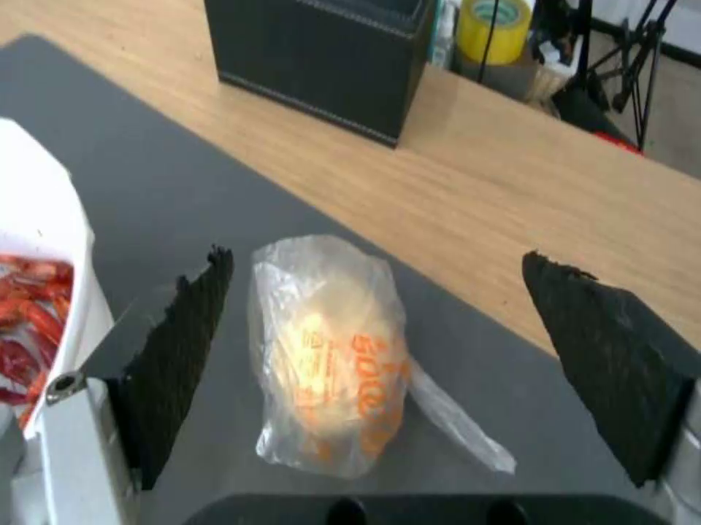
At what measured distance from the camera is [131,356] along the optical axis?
74 millimetres

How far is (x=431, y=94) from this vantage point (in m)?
0.384

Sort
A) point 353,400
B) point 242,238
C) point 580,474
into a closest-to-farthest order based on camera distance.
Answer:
point 353,400, point 580,474, point 242,238

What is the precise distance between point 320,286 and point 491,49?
0.554m

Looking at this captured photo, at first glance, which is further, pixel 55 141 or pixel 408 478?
pixel 55 141

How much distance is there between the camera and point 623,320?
0.084m

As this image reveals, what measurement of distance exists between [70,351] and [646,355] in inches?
7.41

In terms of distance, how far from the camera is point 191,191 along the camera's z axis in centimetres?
30.0

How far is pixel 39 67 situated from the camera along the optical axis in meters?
0.361

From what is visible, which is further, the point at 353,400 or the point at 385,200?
the point at 385,200

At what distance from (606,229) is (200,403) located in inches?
13.78

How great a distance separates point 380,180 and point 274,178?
9.3 cm

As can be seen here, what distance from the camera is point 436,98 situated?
14.98 inches

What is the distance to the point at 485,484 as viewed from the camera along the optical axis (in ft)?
0.715

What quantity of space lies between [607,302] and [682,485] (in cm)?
3.2

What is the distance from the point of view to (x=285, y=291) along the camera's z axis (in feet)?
0.613

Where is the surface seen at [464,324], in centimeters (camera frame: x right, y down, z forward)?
(8.3, 3.4, 26.2)

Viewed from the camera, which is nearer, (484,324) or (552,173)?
(484,324)

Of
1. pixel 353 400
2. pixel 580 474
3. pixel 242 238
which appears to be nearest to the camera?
pixel 353 400

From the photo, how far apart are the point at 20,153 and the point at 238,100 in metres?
0.194

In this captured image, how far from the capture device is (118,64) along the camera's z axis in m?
0.375

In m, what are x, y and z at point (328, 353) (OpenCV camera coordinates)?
(-0.011, 0.034, 0.182)

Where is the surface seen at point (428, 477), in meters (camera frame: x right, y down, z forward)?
(0.047, 0.099, 0.217)
